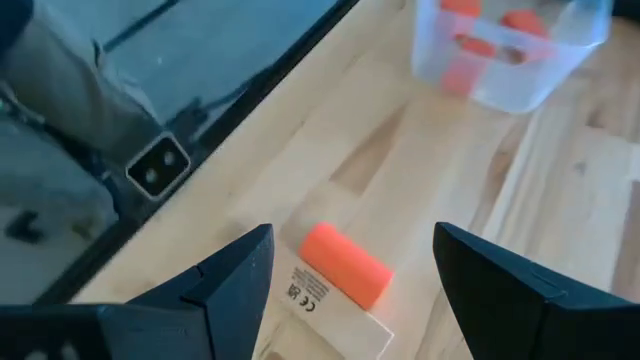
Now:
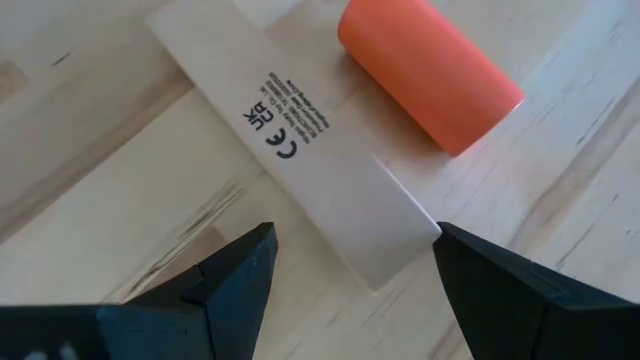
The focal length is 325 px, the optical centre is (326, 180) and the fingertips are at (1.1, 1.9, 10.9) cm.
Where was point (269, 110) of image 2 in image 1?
[298, 287]
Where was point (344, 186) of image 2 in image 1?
[341, 321]
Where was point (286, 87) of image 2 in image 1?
[304, 274]
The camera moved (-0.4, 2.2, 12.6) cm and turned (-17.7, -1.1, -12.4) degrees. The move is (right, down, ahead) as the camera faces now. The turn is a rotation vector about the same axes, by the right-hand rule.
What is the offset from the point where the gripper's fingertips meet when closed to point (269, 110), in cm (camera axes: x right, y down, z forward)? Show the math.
In image 1: (298, 287)
Lens distortion: small
Without the rotation = (298, 287) rotated by (17.7, 1.1, 12.4) degrees = (295, 176)
Disparity in y = 176 - 110 = 66 px
Pixels from centre = 176 - 180 = -4 px
Depth = (focal length * move down - pixels from centre * move ahead) / disparity = (325 * 2.2 - (-4) * 12.6) / 66 = (715 - (-50.4)) / 66 = 765.4 / 66 = 11.6 cm
Right of the camera = (x - centre x) * depth / focal length = (269 - 326) * 11.6 / 325 = -2.0 cm
Down from the camera = (y - centre y) * depth / focal length = (110 - 180) * 11.6 / 325 = -2.5 cm
From the fingertips = (right, down, depth) - fingertips = (-2.0, -2.5, 11.6) - (1.1, 1.9, 10.9) = (-3.1, -4.4, 0.7) cm
If I closed now, would that point be between the fingertips? no
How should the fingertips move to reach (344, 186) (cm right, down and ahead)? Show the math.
In image 1: (341, 321)
Lens distortion: small
Without the rotation = (341, 321) rotated by (17.7, 1.1, 12.4) degrees = (328, 214)
Disparity in y = 214 - 186 = 28 px
Pixels from centre = 214 - 180 = 34 px
Depth = (focal length * move down - pixels from centre * move ahead) / disparity = (325 * 2.2 - 34 * 12.6) / 28 = (715 - 428.4) / 28 = 286.6 / 28 = 10.2 cm
Right of the camera = (x - centre x) * depth / focal length = (344 - 326) * 10.2 / 325 = 0.6 cm
Down from the camera = (y - centre y) * depth / focal length = (186 - 180) * 10.2 / 325 = 0.2 cm
From the fingertips = (right, down, depth) - fingertips = (0.6, 0.2, 10.2) - (1.1, 1.9, 10.9) = (-0.5, -1.7, -0.7) cm
If I closed now, would that point be between the fingertips? maybe
